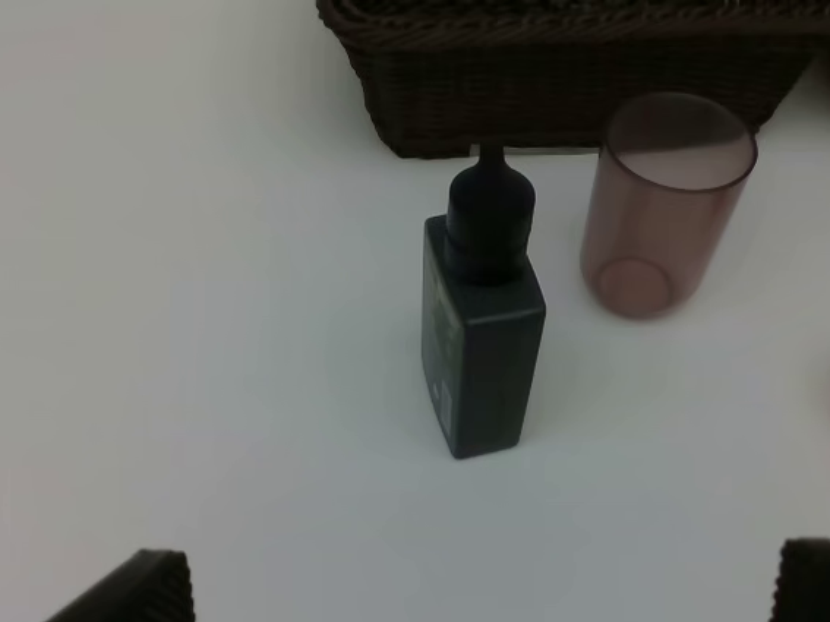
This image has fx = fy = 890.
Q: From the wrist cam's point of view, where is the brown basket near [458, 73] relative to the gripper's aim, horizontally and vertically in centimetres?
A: left 0.1; up 2.9
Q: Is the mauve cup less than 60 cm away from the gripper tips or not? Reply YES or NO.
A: YES
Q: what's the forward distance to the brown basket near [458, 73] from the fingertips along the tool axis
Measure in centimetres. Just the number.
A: 38.4
